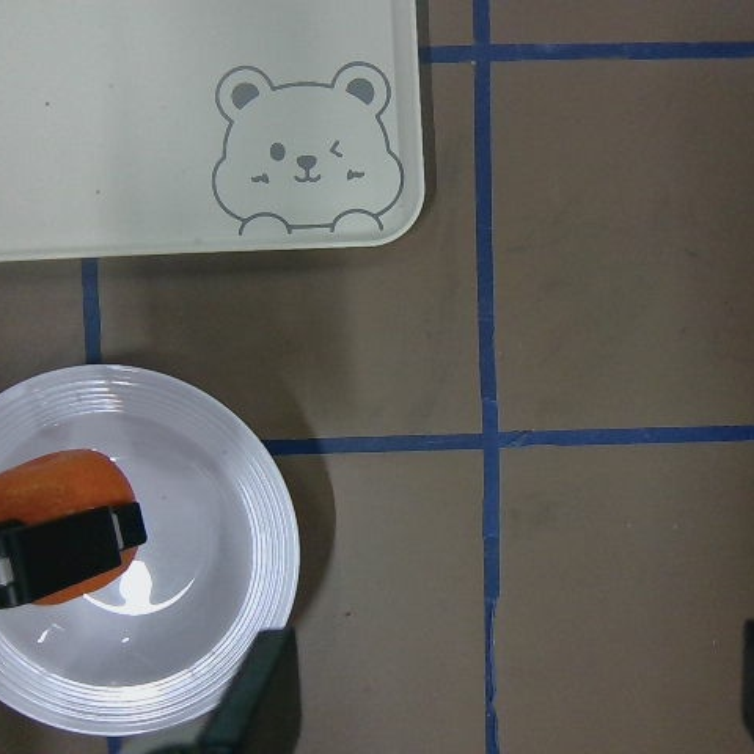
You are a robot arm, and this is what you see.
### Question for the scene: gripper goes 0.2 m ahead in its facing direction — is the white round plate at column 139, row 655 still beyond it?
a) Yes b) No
a

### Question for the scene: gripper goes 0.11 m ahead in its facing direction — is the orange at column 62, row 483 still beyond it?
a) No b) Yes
b

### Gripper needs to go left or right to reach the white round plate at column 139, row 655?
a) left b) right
a

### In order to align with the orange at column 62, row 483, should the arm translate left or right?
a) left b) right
a

